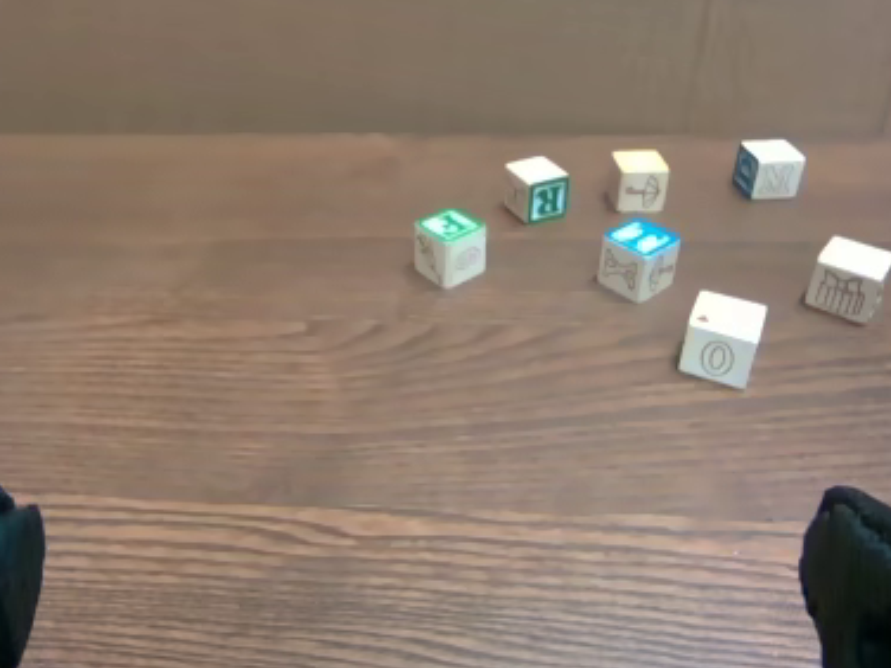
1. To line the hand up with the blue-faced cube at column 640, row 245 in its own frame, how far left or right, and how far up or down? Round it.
Right 5 in; down 4 in.
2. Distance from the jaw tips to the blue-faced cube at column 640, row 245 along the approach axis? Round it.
12 in.
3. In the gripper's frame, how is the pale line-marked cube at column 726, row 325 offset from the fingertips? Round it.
Right 6 in; down 4 in; forward 9 in.
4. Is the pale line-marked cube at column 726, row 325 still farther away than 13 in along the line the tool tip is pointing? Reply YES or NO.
NO.
